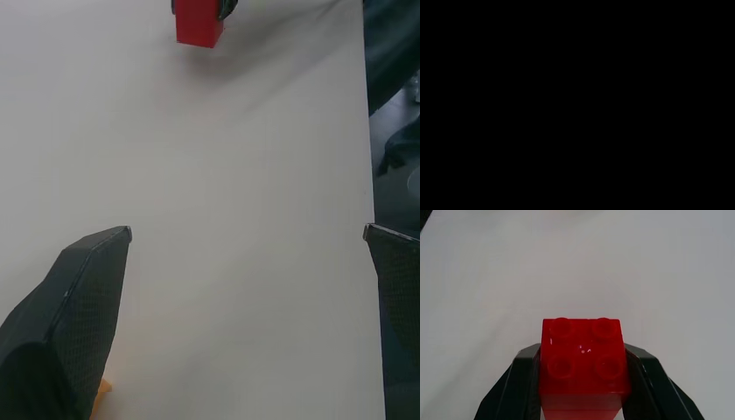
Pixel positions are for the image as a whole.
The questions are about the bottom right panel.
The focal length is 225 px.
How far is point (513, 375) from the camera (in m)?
0.067
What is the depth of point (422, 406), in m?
0.129
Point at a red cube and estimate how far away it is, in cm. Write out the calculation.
Pixel: (583, 367)
Edge pixels: (540, 369), (627, 369)
Span in the image = 627 - 540 = 87 px
Actual span ≈ 3.0 cm
Depth = focal length * actual span / span in the image = 225 * 3.0 / 87 = 7.8 cm
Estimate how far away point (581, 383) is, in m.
0.076
